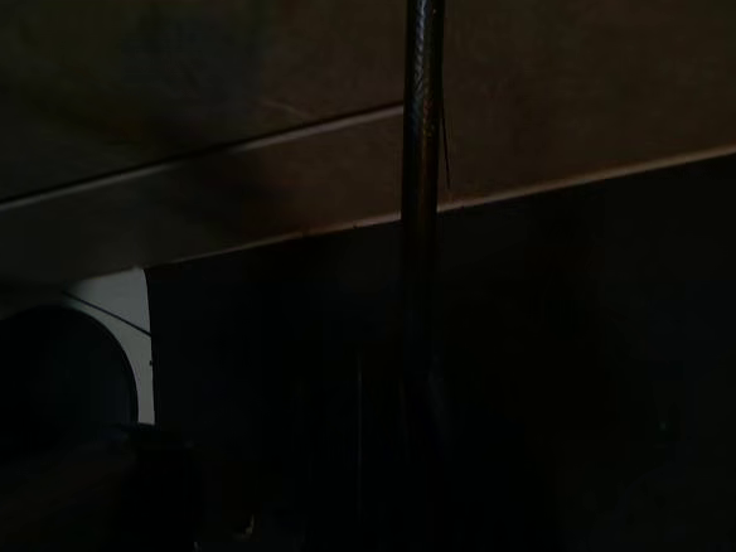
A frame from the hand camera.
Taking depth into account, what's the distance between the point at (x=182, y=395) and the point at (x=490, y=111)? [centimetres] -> 54.4 cm
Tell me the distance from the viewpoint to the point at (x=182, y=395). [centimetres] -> 70.0 cm
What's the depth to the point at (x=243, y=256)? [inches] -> 27.9 in
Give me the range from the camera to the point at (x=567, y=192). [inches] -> 25.6 in
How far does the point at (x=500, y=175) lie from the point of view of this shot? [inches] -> 23.0 in
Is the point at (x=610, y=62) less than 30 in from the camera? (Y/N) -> Y
